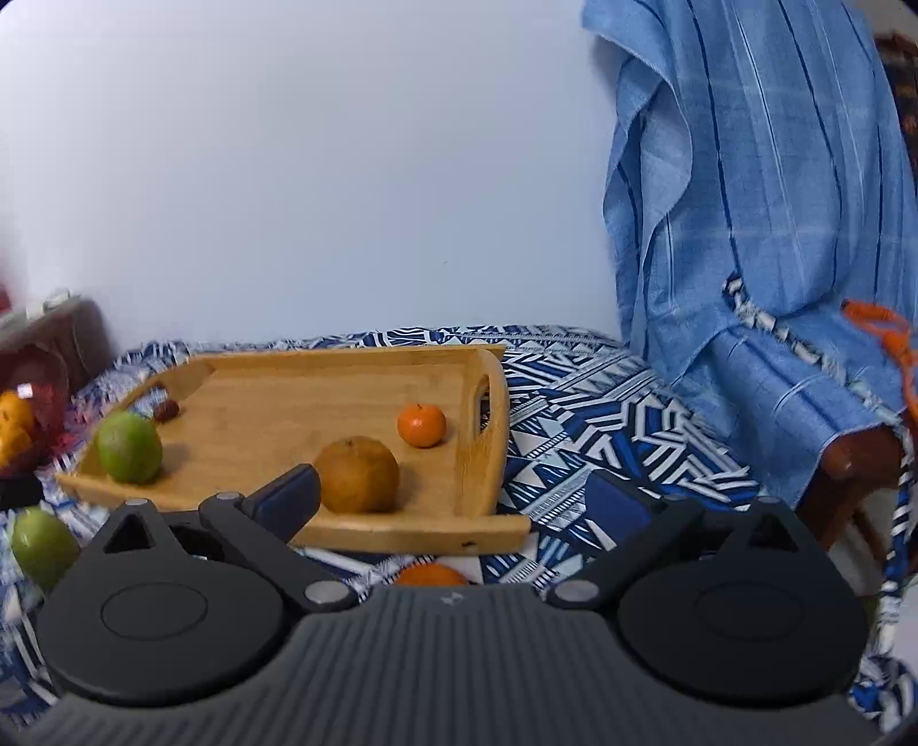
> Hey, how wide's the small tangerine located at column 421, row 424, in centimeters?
4 centimeters
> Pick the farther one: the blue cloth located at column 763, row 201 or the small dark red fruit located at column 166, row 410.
the blue cloth
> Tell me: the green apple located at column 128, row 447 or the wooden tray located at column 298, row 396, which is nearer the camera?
the green apple
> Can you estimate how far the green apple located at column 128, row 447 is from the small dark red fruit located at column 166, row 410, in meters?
0.11 meters
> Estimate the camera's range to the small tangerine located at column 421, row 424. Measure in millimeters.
299 millimeters
